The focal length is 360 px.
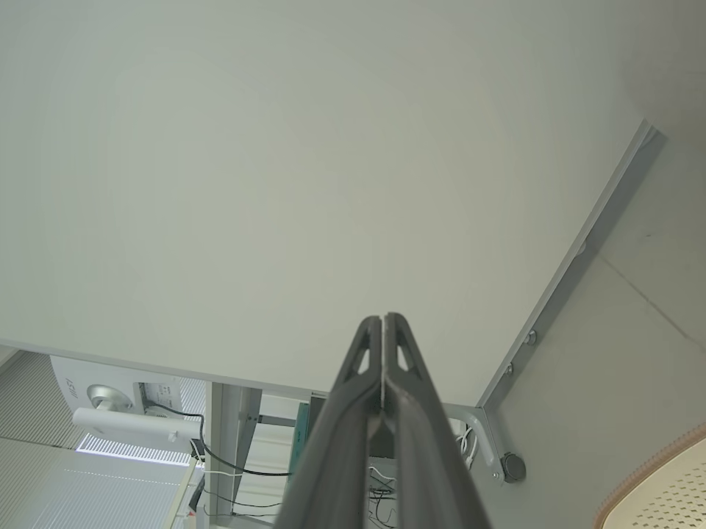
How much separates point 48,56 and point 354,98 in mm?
448

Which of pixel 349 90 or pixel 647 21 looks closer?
pixel 647 21

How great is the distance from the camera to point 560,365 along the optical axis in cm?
74.7

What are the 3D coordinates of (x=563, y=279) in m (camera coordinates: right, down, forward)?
(0.496, 0.035, 0.810)

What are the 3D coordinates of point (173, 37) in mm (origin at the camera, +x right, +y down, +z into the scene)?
(-255, -325, 555)

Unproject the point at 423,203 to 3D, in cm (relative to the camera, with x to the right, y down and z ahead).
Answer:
(13.0, -11.1, 66.3)

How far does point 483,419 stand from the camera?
88.3 cm

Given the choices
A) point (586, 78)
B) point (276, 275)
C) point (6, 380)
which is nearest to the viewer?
point (586, 78)

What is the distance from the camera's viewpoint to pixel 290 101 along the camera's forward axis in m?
0.594

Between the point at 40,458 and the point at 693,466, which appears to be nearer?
the point at 693,466

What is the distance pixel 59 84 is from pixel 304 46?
0.372 m

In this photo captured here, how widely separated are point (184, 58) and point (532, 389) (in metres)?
0.944

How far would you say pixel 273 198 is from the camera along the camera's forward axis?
0.664 m

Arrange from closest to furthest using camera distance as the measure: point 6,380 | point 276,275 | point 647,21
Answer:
point 647,21, point 276,275, point 6,380

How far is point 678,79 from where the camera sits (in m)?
0.244

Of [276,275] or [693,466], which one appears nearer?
[693,466]

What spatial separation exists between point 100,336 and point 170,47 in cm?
60.0

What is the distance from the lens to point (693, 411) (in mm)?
452

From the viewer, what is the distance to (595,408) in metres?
0.625

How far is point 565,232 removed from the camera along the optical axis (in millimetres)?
686

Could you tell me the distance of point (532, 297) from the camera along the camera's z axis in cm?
75.6

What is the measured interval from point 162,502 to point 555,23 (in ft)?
9.630

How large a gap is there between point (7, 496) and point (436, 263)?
9.161ft
